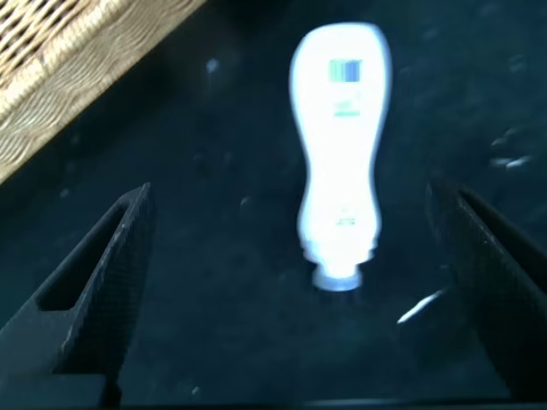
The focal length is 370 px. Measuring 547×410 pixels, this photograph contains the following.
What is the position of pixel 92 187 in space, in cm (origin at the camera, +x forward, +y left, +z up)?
(21.5, 10.8, 1.1)

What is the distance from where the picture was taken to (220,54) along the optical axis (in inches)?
8.02

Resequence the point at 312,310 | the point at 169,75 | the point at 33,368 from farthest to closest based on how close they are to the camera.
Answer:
the point at 312,310
the point at 169,75
the point at 33,368

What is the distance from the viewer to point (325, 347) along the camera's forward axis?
239 millimetres

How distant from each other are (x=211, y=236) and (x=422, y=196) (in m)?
0.129

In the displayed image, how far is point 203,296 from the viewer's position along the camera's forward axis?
0.230 m

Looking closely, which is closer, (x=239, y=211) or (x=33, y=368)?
(x=33, y=368)

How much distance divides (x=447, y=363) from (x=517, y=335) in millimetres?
190

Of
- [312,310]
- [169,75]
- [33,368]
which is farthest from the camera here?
[312,310]

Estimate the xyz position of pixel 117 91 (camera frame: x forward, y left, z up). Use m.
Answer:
(0.205, 0.088, 0.064)

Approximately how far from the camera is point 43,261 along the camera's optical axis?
0.729ft

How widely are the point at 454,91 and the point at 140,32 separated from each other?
0.172 metres

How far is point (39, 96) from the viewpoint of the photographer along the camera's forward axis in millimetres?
162

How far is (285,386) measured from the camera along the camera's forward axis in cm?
24.2

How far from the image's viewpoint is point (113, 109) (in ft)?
0.680

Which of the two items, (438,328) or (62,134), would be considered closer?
(62,134)

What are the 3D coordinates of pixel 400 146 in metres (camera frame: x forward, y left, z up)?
(0.215, -0.073, 0.034)

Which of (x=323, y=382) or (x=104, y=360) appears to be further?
(x=323, y=382)

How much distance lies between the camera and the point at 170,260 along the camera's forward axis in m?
0.225

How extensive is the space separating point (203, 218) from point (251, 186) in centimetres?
3.5

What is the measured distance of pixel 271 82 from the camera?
0.208 m

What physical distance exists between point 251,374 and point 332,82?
186 millimetres

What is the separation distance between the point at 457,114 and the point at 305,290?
0.137 meters
